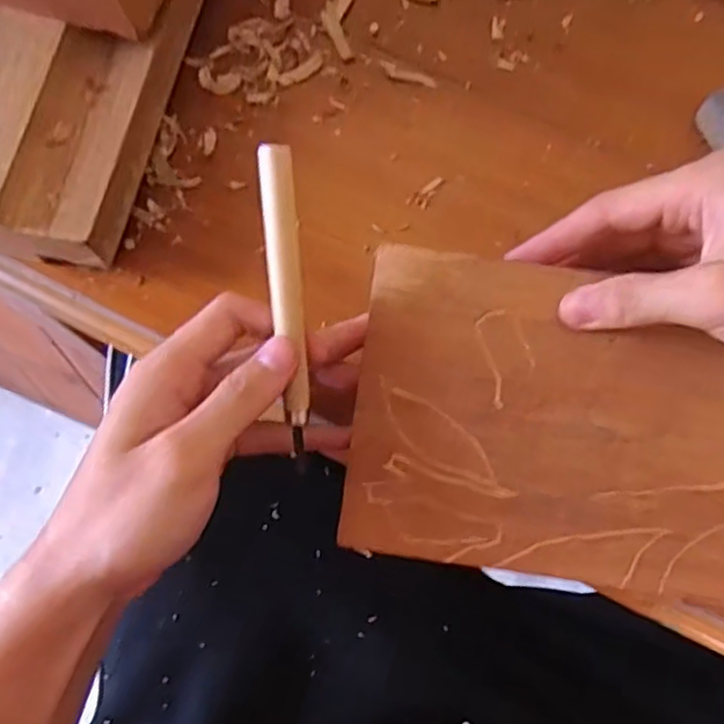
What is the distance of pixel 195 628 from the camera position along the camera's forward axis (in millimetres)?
378

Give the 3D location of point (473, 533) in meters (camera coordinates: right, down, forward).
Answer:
(0.048, 0.074, 0.285)

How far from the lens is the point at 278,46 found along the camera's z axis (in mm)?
408

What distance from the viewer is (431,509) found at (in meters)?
0.289

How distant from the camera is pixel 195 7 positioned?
0.406 m

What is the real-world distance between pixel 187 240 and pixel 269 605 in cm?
20.3

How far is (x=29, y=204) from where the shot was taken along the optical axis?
353 mm

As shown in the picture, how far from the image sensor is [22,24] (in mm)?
373

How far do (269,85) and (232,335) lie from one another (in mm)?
174

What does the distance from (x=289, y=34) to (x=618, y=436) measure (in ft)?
0.923

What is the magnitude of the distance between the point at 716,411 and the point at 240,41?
1.029 ft

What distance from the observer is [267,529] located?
15.88 inches

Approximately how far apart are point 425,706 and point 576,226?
0.265m

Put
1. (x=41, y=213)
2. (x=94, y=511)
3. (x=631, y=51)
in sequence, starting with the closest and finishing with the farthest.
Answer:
(x=94, y=511)
(x=41, y=213)
(x=631, y=51)

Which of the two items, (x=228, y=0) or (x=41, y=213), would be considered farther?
(x=228, y=0)

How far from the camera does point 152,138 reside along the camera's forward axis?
383 mm

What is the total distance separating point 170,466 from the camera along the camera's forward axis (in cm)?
25.2

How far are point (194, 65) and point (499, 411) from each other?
256 mm

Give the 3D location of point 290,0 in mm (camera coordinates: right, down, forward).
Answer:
(-36, -192, 416)

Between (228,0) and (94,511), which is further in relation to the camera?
(228,0)

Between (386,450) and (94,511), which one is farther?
(386,450)

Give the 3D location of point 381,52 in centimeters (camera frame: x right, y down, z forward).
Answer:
(1.3, -16.3, 40.5)

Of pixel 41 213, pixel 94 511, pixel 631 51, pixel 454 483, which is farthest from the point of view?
pixel 631 51
